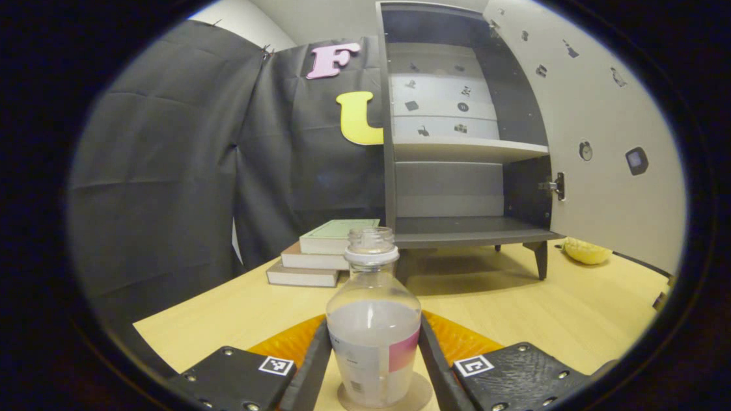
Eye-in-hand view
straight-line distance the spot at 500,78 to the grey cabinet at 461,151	0.401m
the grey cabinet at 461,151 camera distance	0.410m
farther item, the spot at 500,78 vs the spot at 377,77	The spot at 377,77
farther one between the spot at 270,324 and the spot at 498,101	The spot at 498,101
